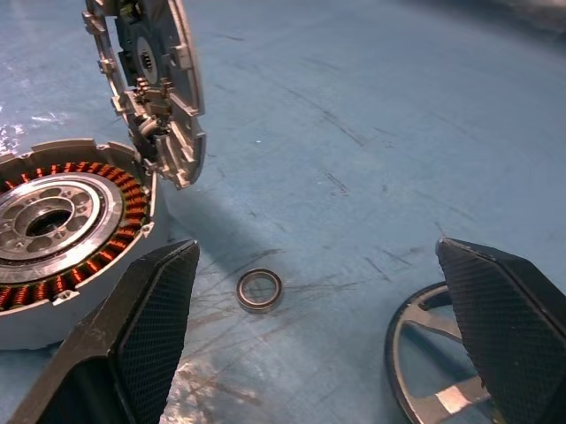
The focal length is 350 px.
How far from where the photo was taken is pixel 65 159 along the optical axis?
0.171 metres

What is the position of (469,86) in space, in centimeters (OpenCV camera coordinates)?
(15.4, -10.4, 28.2)

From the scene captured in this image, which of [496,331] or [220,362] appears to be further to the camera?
[220,362]

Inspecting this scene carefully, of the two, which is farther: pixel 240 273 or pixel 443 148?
pixel 443 148

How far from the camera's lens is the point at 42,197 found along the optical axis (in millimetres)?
151

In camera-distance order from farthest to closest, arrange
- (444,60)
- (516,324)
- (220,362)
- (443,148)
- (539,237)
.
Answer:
(444,60)
(443,148)
(539,237)
(220,362)
(516,324)

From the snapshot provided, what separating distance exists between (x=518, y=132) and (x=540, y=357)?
0.743 ft

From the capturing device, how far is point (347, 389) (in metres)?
0.125

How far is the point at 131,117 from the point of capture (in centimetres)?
15.1

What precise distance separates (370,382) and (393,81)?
0.239 metres

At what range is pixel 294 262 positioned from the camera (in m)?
0.161

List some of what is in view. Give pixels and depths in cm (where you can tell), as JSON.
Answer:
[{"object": "small loose metal ring", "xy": [261, 289]}, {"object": "housing", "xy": [53, 230], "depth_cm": 14.7}, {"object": "rotor", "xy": [432, 389]}]

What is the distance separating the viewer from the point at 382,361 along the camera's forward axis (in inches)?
5.17

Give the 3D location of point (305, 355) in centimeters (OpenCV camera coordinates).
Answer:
(1.0, 5.4, 13.3)

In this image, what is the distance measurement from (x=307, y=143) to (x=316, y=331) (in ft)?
0.412

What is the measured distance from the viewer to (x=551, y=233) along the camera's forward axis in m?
0.177

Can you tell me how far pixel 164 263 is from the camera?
0.082 m

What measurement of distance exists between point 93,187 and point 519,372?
6.42 inches
